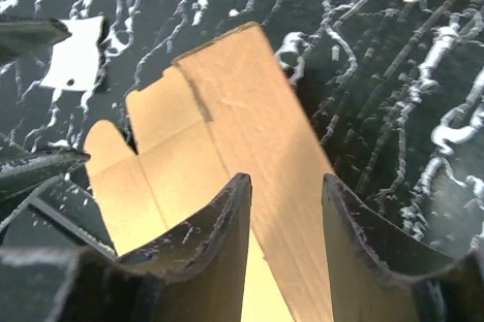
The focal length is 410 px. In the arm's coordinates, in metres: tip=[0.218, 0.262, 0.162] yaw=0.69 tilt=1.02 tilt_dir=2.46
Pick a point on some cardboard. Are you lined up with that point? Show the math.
Cardboard: at (222, 115)
Going straight down, the gripper lands at: (355, 184)
Offset right in the picture ≈ -0.051 m
Offset up in the picture ≈ 0.037 m
Picture right, in the arm's axes = (cos(yaw), sin(yaw)) = (cos(0.69), sin(0.69)) = (0.771, 0.637)
Picture up, in the arm's axes = (-sin(yaw), cos(yaw)) = (-0.637, 0.771)
Move = offset right × picture right + offset up × picture up = -0.051 × (0.771, 0.637) + 0.037 × (-0.637, 0.771) = (-0.063, -0.004) m
New position = tip + move = (0.218, 0.262) + (-0.063, -0.004) = (0.155, 0.258) m
Distance to move = √((-0.063)² + (-0.004)²) = 0.063 m
Lined up (within 0.02 m)? 0.063 ≥ 0.02, so no
